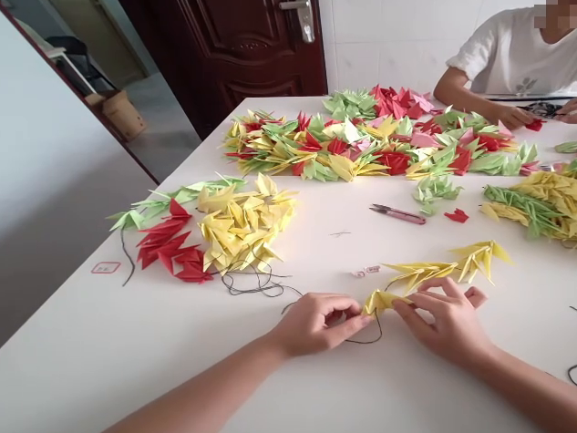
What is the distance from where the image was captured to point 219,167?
0.727m

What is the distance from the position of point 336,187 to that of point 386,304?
319mm

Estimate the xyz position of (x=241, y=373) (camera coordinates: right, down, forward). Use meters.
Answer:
(-0.042, 0.207, 0.315)

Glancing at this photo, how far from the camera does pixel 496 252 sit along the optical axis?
0.365m

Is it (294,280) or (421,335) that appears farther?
(294,280)

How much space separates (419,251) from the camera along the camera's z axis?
16.58 inches

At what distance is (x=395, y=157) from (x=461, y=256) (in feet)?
1.017

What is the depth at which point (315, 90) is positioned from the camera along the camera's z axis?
1762 millimetres

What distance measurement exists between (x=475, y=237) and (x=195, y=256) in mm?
448

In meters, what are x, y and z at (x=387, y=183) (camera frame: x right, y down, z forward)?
(0.206, -0.092, 0.562)

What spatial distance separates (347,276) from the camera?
41.8cm

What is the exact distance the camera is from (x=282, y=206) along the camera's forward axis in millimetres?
540

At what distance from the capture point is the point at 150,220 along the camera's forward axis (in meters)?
0.618

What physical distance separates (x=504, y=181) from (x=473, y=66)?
61.9 centimetres

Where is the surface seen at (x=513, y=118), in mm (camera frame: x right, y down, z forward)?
(568, -331, 615)

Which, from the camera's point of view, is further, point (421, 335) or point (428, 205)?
point (428, 205)

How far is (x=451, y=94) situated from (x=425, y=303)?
0.858m

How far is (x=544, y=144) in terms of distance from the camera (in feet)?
1.955

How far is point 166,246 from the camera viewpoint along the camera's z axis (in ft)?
1.666

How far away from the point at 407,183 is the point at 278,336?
0.422 metres
